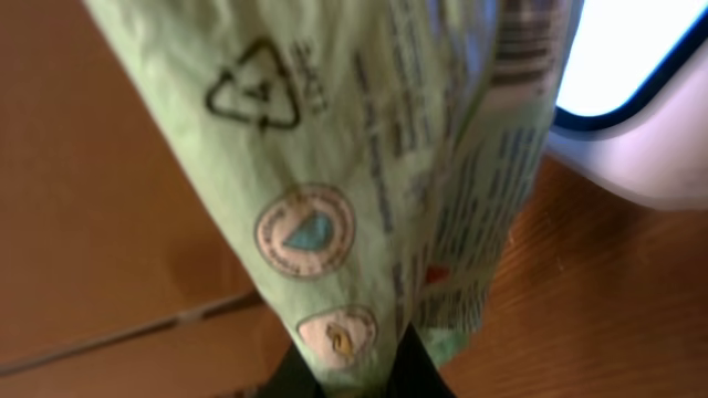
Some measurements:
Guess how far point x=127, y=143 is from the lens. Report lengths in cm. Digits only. 24.0
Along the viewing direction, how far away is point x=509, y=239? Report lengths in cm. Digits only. 19.7
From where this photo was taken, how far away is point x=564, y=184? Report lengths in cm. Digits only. 16.5
